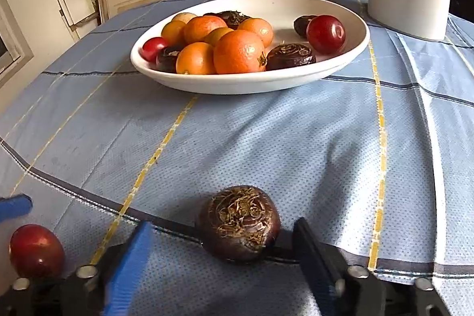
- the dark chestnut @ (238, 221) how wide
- About 4 centimeters.
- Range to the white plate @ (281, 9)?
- About 30 centimeters.
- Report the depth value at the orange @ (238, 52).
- About 17 centimeters.
